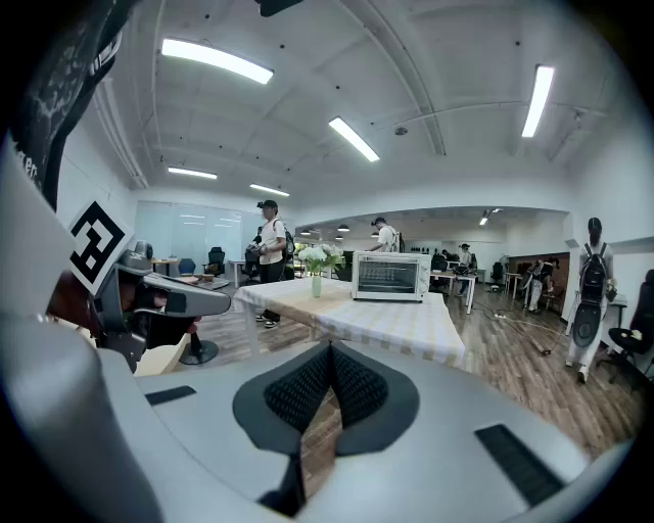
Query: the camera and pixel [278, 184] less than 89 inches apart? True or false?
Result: false
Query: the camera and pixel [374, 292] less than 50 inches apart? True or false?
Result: true
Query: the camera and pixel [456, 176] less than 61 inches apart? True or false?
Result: false
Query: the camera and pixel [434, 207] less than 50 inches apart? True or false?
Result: false
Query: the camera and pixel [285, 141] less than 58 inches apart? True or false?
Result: false
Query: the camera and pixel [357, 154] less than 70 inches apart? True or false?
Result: false
